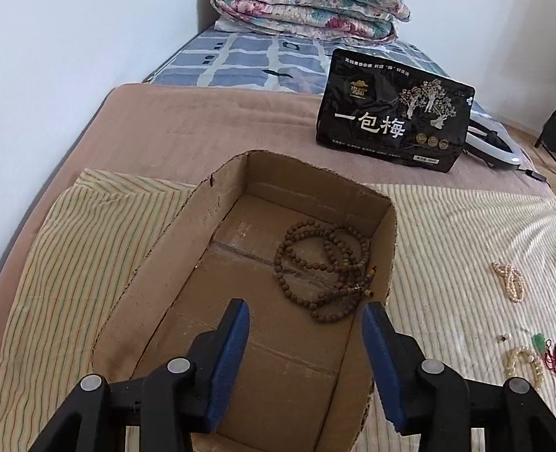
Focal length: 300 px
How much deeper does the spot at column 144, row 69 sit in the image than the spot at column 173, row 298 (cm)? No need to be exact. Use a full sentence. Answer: Behind the spot at column 173, row 298, at a greater camera distance, sits the spot at column 144, row 69, by 37 cm.
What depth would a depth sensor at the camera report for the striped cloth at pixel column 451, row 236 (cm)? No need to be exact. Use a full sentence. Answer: The picture puts the striped cloth at pixel column 451, row 236 at a depth of 35 cm.
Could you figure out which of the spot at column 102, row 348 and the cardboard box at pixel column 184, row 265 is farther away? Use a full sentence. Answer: As for the spot at column 102, row 348 and the cardboard box at pixel column 184, row 265, the farther away is the cardboard box at pixel column 184, row 265.
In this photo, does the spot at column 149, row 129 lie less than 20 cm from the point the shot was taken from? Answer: No
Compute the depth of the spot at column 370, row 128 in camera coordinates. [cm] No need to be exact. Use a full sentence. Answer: The spot at column 370, row 128 sits 42 cm from the camera.
